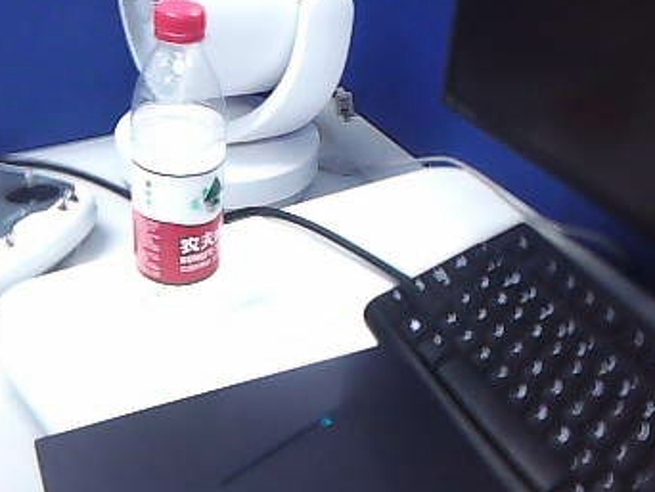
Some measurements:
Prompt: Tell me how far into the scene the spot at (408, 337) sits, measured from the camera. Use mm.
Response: 610 mm

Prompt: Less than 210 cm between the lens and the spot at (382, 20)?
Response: yes

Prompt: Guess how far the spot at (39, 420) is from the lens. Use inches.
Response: 22 in

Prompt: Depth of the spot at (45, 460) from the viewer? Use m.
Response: 0.50 m

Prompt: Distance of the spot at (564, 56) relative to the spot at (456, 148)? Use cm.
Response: 33 cm

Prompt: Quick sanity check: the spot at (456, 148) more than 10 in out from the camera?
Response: yes

